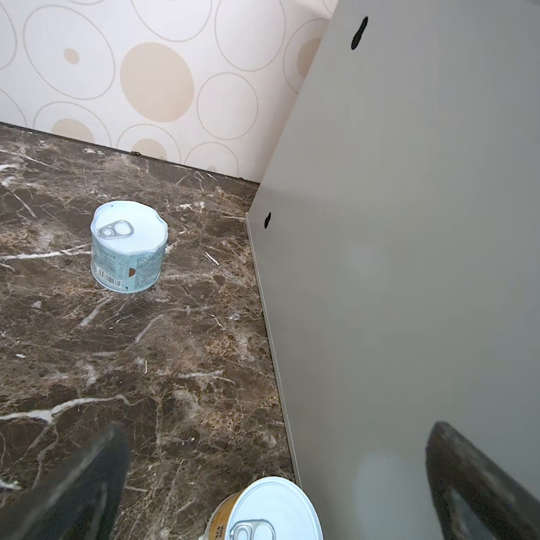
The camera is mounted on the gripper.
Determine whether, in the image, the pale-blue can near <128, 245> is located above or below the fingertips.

above

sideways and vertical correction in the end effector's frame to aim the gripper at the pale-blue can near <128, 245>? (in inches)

left 5.7 inches, down 1.1 inches

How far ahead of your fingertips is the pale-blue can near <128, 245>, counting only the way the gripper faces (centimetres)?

22.5 centimetres

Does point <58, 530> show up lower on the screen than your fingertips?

yes

